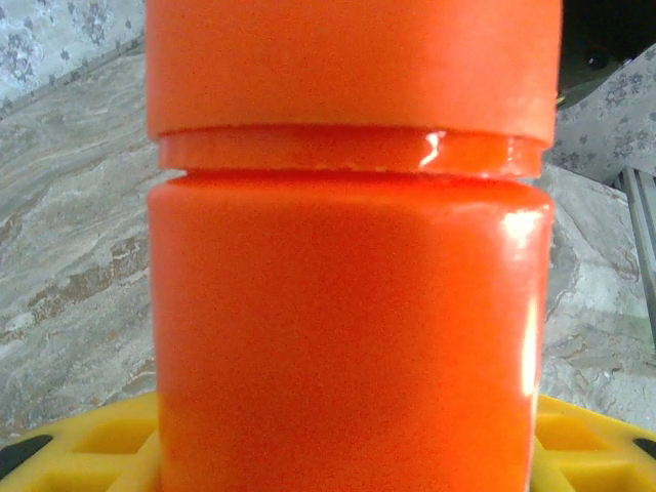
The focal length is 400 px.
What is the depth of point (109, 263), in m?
0.336
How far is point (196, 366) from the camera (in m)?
0.050
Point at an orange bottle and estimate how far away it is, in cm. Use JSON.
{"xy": [350, 246], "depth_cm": 4.3}
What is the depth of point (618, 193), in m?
0.558
